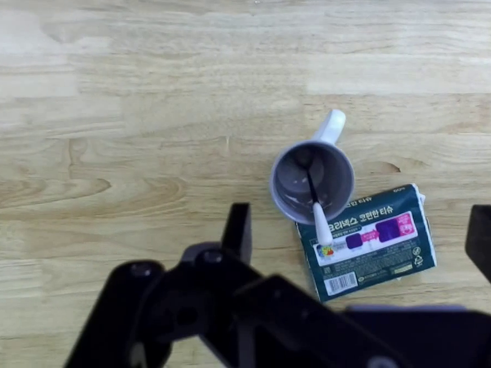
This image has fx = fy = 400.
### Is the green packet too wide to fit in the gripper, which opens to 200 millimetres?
Nope.

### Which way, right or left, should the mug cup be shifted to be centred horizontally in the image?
Left.

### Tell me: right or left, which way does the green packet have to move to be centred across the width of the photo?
Left.

